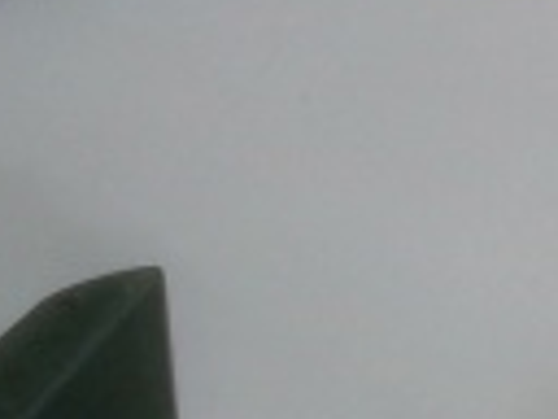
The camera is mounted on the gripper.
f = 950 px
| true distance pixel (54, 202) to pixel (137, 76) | 10cm |
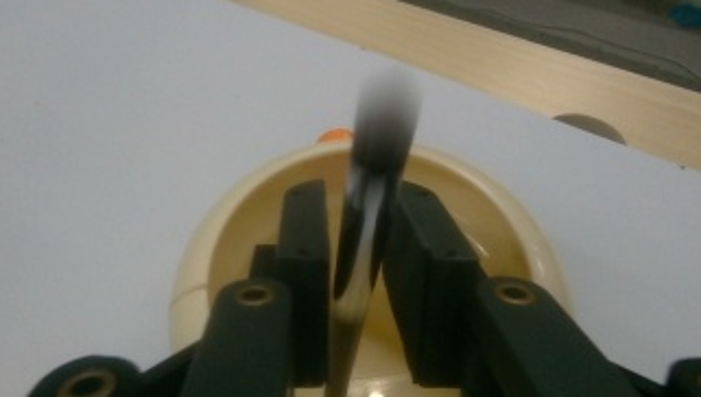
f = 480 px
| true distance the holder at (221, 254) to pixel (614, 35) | 165cm |
